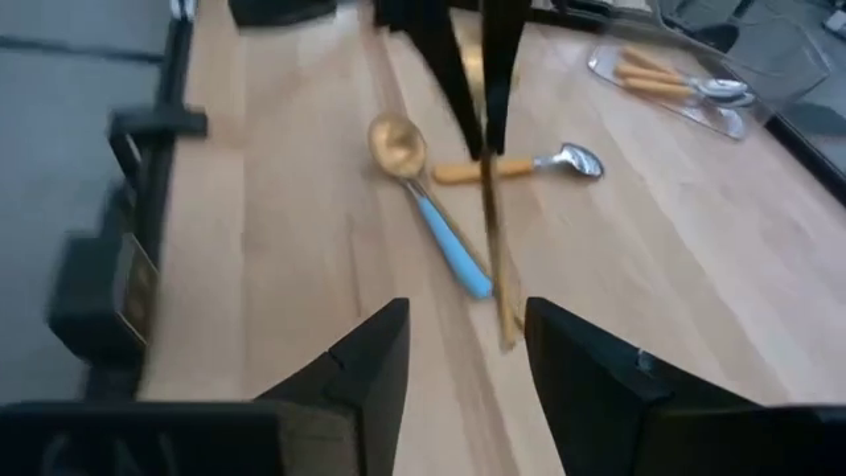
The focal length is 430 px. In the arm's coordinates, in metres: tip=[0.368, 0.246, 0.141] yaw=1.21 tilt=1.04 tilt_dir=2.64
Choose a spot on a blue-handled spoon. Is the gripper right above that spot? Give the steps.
Blue-handled spoon: at (450, 245)
Going straight down, the gripper lands at: (385, 443)
Gap right in the image ≈ 0.038 m
Gap up in the image ≈ 0.132 m
Image right, in the arm's axes = (cos(yaw), sin(yaw)) = (cos(1.21), sin(1.21)) = (0.353, 0.936)
Image up, in the arm's axes = (-sin(yaw), cos(yaw)) = (-0.936, 0.353)
Move = gap right × image right + gap up × image up = 0.038 × (0.353, 0.936) + 0.132 × (-0.936, 0.353) = (-0.110, 0.082) m
Target = tip + move = (0.368, 0.246) + (-0.110, 0.082) = (0.258, 0.328) m
Distance to move = √((-0.110)² + 0.082²) = 0.137 m
Lined up (within 0.02 m)? 0.137 ≥ 0.02, so no
